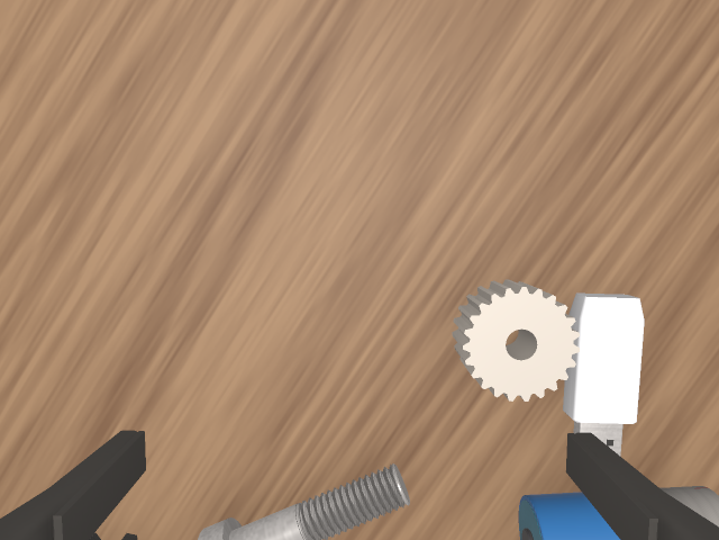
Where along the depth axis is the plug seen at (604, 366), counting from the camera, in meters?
0.15

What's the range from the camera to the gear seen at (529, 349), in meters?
0.15

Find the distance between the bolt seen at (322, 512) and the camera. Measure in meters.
0.15

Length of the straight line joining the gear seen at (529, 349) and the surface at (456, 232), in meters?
0.04

